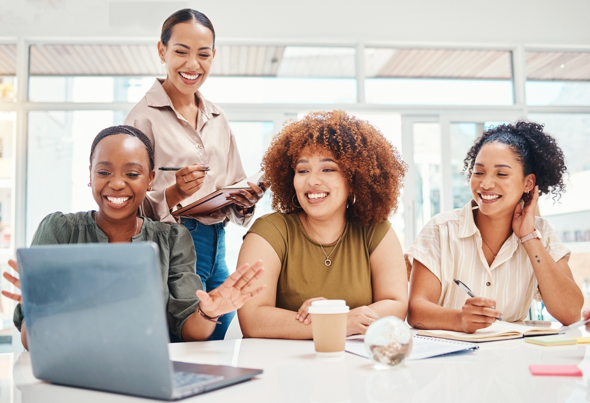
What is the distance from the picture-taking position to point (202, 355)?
113cm

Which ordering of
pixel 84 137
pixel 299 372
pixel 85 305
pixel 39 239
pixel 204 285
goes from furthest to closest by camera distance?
pixel 84 137 > pixel 204 285 > pixel 39 239 > pixel 299 372 > pixel 85 305

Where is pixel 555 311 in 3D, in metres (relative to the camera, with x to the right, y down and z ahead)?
(0.94, 0.40, 1.81)

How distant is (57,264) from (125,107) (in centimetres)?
462

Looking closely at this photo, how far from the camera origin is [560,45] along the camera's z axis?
5.48m

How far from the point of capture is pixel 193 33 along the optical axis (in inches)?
78.5

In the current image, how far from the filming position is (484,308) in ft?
4.39

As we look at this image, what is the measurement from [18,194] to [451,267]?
4.55 m

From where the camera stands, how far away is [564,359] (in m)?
1.04

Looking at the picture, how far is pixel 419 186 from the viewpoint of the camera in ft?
17.3

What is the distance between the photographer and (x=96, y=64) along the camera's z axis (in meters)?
5.06

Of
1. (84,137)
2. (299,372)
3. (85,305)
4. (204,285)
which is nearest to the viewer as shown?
(85,305)

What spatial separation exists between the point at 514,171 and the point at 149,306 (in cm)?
170

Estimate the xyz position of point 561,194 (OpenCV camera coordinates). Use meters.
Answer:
(1.13, -0.03, 2.11)

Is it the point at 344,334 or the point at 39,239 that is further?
the point at 39,239

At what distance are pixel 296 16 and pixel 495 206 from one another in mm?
3804

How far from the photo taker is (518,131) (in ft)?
6.80

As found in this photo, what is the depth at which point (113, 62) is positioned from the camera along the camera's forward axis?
5047 millimetres

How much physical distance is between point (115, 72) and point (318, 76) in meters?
2.08

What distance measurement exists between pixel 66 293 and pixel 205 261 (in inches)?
46.1

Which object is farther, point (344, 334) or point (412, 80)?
point (412, 80)

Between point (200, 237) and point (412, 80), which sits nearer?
point (200, 237)

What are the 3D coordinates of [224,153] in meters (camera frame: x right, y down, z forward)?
(-0.30, -0.20, 2.12)
